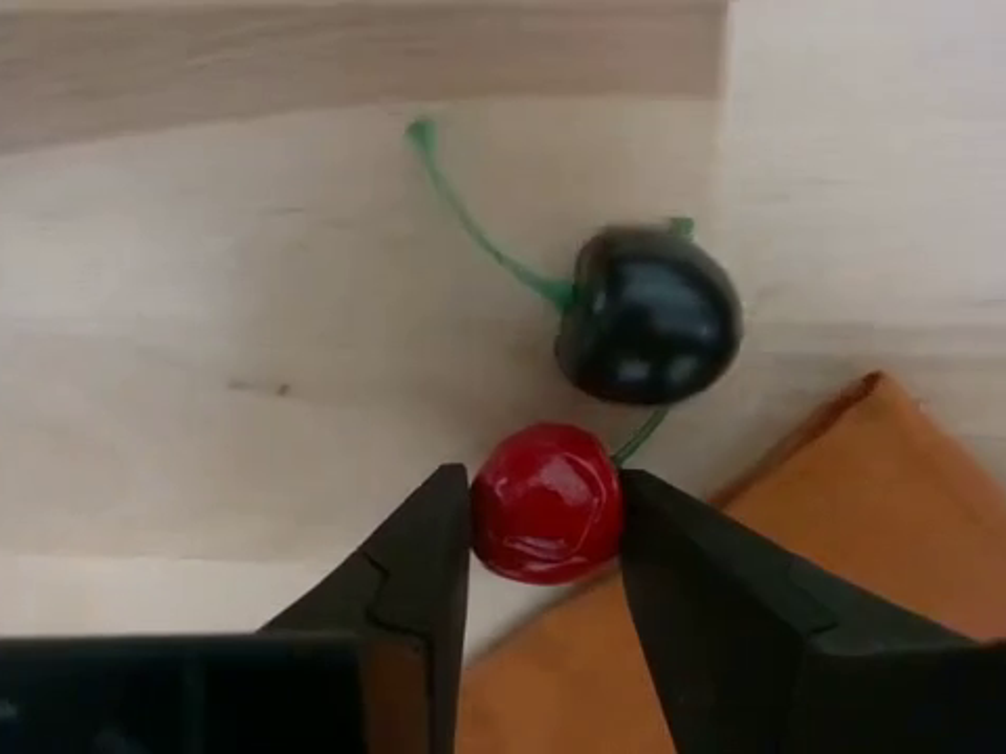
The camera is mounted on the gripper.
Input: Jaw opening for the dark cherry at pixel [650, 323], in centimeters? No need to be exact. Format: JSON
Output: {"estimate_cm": 2}
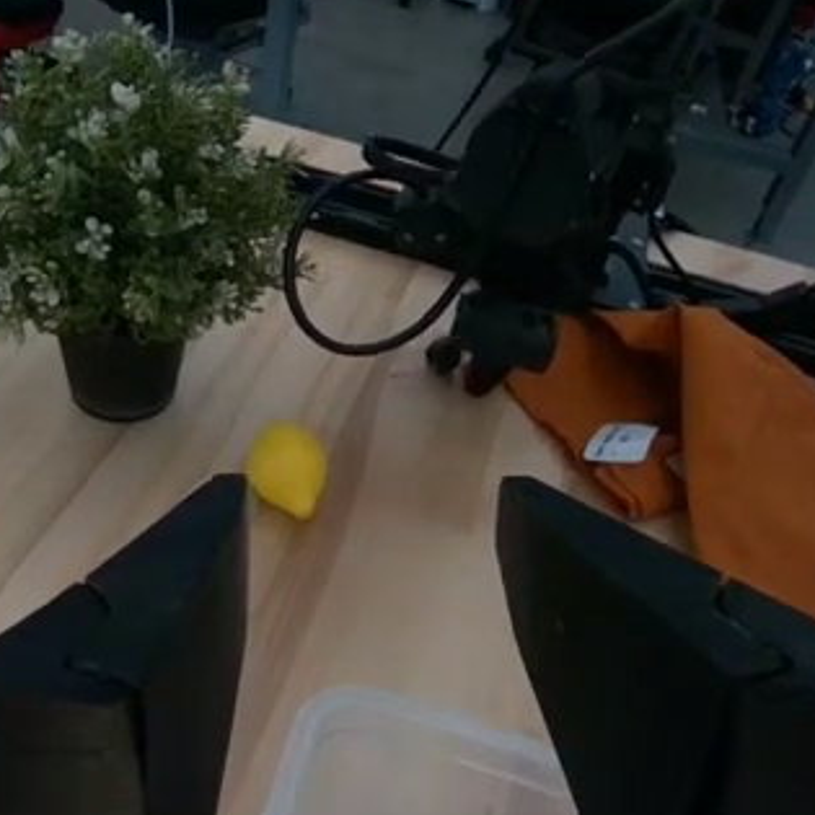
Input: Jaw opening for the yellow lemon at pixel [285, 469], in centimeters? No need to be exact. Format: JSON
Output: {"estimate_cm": 4}
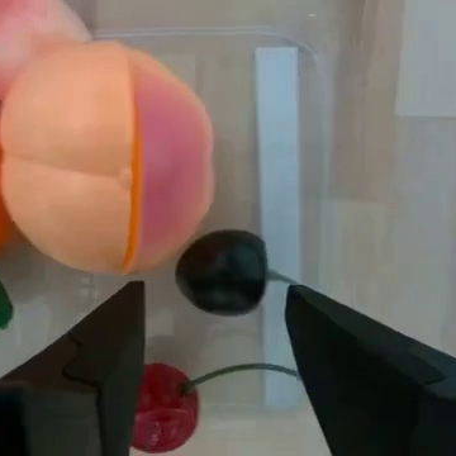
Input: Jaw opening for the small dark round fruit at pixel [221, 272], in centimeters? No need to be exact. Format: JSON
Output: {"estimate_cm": 3}
